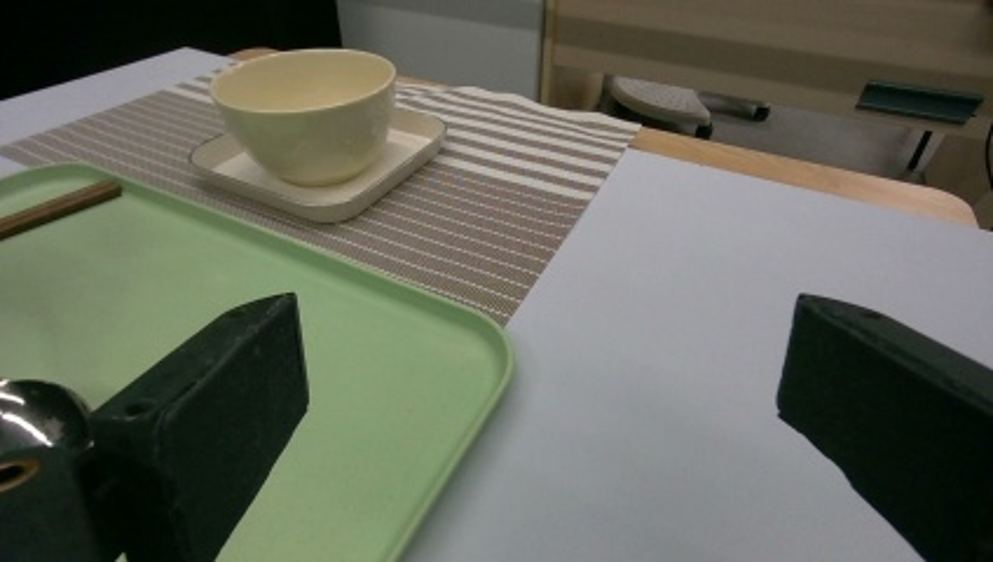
To grasp the bowl at (336, 111), what opening width is needed? Roughly is fine. Reply in plain English.
Answer: The bowl at (336, 111) is approximately 0.10m in width.
